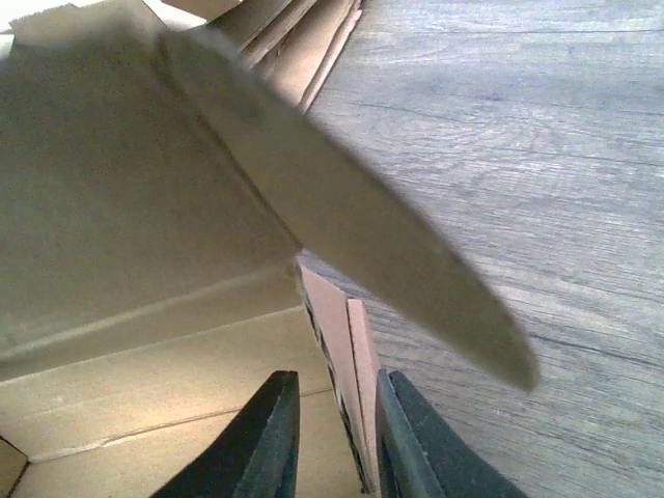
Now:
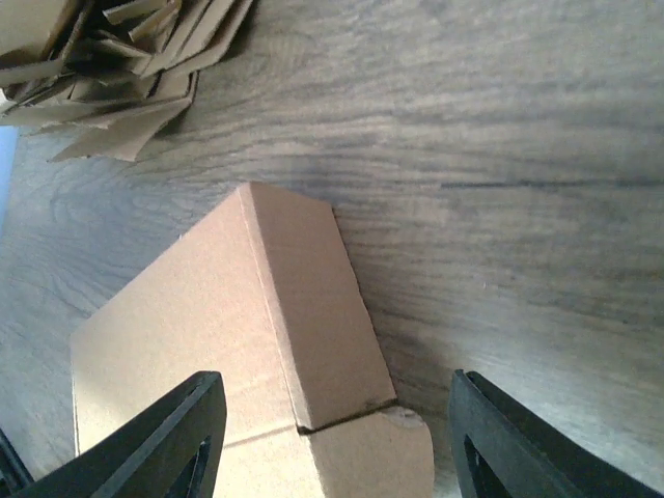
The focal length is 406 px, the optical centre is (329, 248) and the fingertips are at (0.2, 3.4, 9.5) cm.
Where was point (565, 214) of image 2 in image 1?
[565, 366]
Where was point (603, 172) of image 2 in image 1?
[590, 342]
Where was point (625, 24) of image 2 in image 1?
[597, 251]
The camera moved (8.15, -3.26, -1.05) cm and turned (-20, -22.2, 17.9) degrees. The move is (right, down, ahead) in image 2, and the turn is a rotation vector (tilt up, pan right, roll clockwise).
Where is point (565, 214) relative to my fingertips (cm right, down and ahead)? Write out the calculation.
Same point in image 1: (565, 366)
Lens distortion: small
Without the rotation = (565, 366) rotated by (20, 22.2, -17.9) degrees = (864, 98)
Parallax in x = 864 - 565 = 299 px
Pixels from centre = 864 - 329 = 535 px
Depth = (focal length * move right - pixels from centre * move ahead) / parallax = (406 * 8.15 - 535 * (-1.05)) / 299 = (3308.9 - (-561.75)) / 299 = 3870.65 / 299 = 12.9 cm
Right of the camera = (x - centre x) * depth / focal length = (565 - 329) * 12.9 / 406 = 7.5 cm
Down from the camera = (y - centre y) * depth / focal length = (214 - 248) * 12.9 / 406 = -1.1 cm
Offset = (right, down, depth) - fingertips = (7.5, -1.1, 12.9) - (0.2, 3.4, 9.5) = (7.3, -4.5, 3.4) cm
Between the fingers? no
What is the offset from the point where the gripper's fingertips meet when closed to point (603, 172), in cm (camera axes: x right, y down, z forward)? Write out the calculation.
Same point in image 1: (590, 342)
Lens distortion: small
Without the rotation = (590, 342) rotated by (20, 22.2, -17.9) degrees = (917, 48)
Parallax in x = 917 - 603 = 314 px
Pixels from centre = 917 - 329 = 588 px
Depth = (focal length * move right - pixels from centre * move ahead) / parallax = (406 * 8.15 - 588 * (-1.05)) / 314 = (3308.9 - (-617.4)) / 314 = 3926.3 / 314 = 12.5 cm
Right of the camera = (x - centre x) * depth / focal length = (603 - 329) * 12.5 / 406 = 8.4 cm
Down from the camera = (y - centre y) * depth / focal length = (172 - 248) * 12.5 / 406 = -2.3 cm
Offset = (right, down, depth) - fingertips = (8.4, -2.3, 12.5) - (0.2, 3.4, 9.5) = (8.2, -5.7, 3.0) cm
Between the fingers? no
